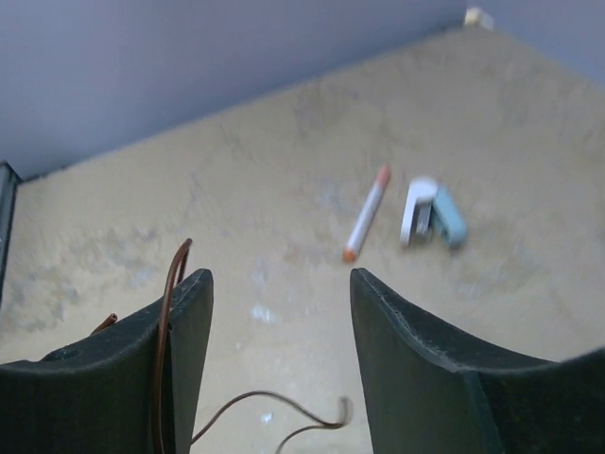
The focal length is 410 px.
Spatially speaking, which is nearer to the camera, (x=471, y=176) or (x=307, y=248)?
(x=307, y=248)

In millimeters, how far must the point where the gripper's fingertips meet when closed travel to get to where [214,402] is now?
211

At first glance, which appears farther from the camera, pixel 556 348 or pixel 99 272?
pixel 99 272

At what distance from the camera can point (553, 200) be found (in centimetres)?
39.3

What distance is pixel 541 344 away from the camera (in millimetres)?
308

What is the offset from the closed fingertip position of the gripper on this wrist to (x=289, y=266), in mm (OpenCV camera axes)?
(-4, 19, 237)

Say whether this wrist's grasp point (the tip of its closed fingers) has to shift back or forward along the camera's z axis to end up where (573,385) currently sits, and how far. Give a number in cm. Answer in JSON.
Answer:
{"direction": "back", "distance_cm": 10.9}

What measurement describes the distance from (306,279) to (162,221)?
0.184 m

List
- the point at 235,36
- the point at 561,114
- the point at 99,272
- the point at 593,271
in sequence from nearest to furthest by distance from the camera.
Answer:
the point at 593,271 → the point at 99,272 → the point at 561,114 → the point at 235,36

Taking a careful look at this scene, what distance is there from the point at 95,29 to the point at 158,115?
135 millimetres

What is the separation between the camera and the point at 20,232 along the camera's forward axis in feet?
1.551

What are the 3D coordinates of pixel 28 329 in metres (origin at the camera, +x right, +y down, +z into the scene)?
(-0.265, 0.099, 0.381)

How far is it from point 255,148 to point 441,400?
1.540ft

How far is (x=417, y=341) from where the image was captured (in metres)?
0.081

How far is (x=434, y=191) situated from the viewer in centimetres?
38.3

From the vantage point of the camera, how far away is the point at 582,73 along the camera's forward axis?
0.510m

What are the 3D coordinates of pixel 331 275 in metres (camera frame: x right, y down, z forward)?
(0.025, 0.044, 0.373)

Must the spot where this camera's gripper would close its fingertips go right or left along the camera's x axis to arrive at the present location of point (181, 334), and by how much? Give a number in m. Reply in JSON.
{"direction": "left", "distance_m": 0.022}

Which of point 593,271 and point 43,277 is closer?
point 593,271

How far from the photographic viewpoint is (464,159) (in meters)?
0.443

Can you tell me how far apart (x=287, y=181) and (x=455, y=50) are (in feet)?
1.072

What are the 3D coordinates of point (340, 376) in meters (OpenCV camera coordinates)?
(0.029, 0.114, 0.312)

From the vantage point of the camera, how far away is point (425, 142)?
47.0cm

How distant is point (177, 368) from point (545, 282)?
333 millimetres

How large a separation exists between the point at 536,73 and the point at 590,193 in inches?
8.20

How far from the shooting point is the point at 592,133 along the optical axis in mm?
441

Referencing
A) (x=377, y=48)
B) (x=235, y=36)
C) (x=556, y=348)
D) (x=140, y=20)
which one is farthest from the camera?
(x=377, y=48)
